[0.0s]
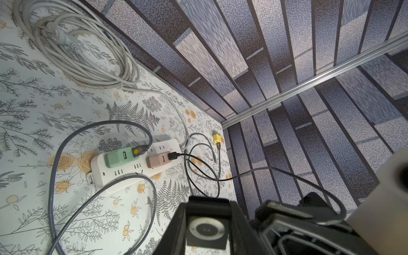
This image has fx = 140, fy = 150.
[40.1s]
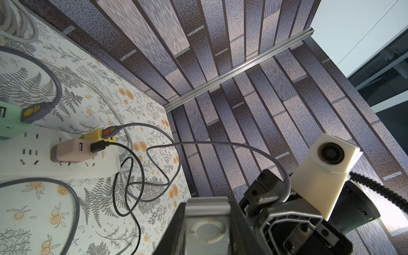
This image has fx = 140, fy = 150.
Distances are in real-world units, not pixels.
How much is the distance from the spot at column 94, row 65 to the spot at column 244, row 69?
Around 726 millimeters.

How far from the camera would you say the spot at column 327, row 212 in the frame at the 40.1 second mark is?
Around 146 millimeters.

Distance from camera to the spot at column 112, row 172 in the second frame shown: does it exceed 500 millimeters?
Nope.

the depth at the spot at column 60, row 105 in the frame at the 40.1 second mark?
Around 300 millimeters.

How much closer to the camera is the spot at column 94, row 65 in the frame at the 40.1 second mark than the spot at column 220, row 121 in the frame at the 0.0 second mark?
533 millimeters.

